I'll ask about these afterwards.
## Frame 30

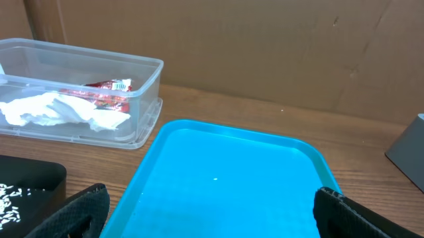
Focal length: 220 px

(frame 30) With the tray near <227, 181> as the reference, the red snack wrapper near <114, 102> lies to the left in the picture.
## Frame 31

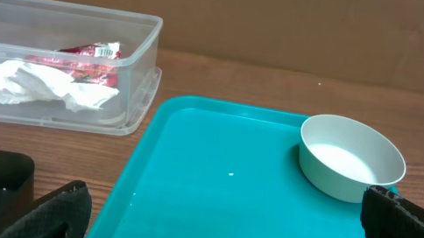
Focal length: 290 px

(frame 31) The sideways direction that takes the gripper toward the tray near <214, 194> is left.
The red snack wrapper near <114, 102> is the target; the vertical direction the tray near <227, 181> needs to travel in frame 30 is up.
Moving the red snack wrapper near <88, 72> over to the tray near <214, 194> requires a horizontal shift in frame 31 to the right.
